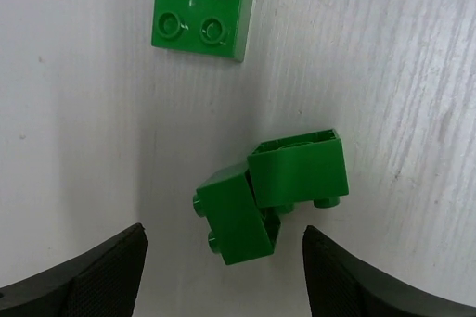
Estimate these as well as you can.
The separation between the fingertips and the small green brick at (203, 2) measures 86 mm.
